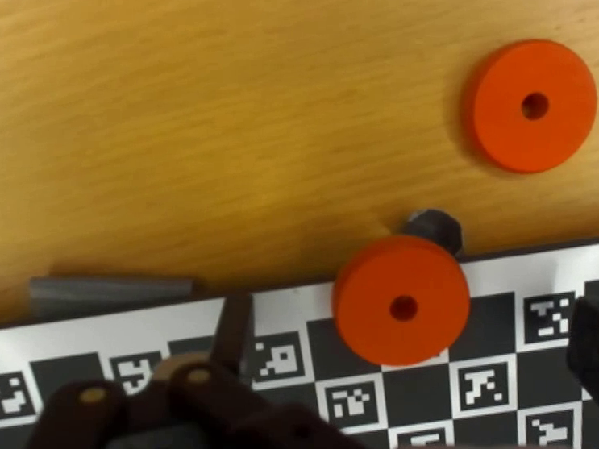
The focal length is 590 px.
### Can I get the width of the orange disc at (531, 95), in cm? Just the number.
3.7

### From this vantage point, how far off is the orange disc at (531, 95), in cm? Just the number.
17.0

